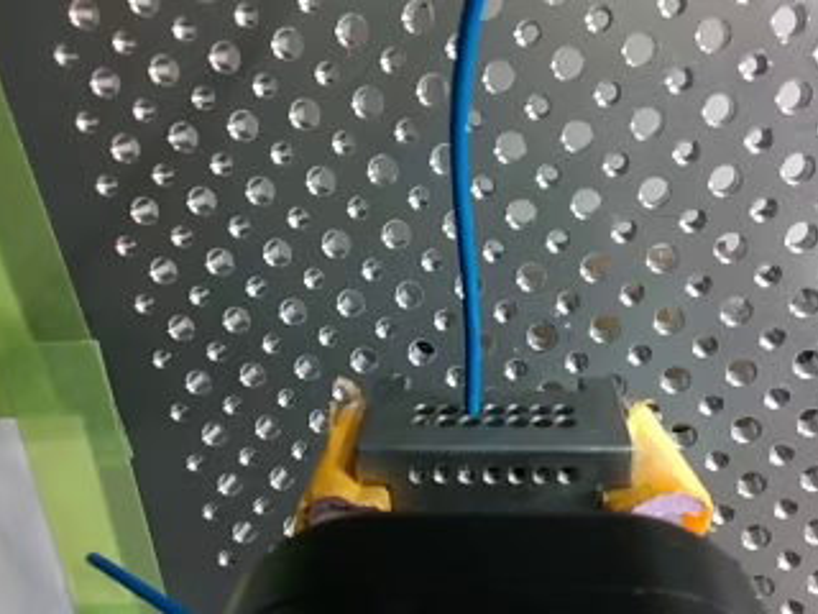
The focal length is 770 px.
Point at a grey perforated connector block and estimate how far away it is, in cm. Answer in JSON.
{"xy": [532, 456], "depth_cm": 11.3}
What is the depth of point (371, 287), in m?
0.249
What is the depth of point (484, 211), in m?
0.237
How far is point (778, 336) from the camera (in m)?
0.239
